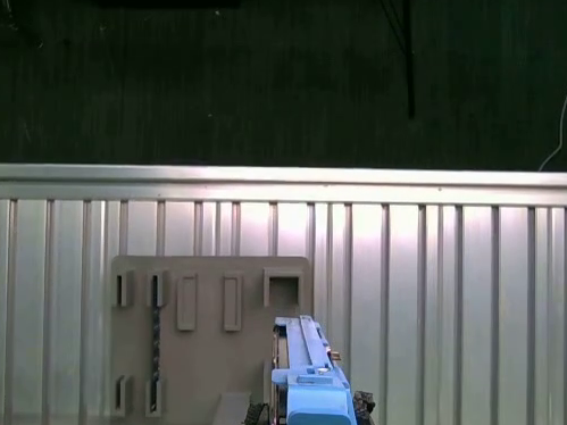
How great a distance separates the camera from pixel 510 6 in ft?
4.404

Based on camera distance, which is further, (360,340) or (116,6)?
(116,6)

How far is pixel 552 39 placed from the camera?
1.340 meters

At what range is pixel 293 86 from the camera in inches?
51.69

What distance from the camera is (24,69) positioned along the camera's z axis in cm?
131.8

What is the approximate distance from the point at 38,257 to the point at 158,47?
3.308 feet

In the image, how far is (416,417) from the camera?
1.526 feet

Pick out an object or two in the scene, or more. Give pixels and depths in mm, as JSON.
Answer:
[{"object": "disk", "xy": [308, 377], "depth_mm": 141}, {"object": "grey fixture plate", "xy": [201, 342], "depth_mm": 456}]

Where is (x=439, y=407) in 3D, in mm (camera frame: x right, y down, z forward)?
(165, 207, 466)

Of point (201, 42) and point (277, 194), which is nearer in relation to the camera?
point (277, 194)

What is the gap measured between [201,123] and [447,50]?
2.438ft

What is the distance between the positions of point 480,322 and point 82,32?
133.2 cm

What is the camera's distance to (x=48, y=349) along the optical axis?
463mm

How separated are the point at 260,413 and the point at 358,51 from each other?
1.314 meters

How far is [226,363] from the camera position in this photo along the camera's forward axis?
0.455 meters

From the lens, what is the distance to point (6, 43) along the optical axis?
1.321 metres

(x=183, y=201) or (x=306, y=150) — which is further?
(x=306, y=150)

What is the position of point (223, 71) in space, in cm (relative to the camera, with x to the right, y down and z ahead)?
(-17.4, -40.7, 131.7)
